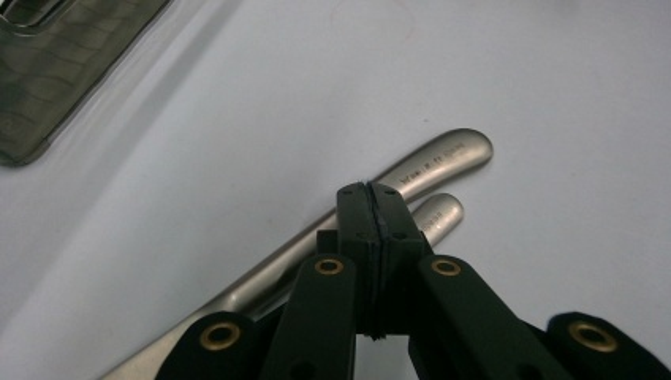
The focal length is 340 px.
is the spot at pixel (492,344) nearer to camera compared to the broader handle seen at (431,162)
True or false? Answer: true
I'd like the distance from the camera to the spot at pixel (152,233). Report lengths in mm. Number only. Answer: 117
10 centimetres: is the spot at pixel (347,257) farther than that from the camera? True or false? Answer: false
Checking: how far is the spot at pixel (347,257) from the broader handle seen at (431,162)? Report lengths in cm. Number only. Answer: 6.1
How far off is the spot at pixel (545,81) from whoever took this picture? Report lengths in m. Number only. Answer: 0.146
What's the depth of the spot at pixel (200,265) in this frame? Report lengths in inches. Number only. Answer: 4.4
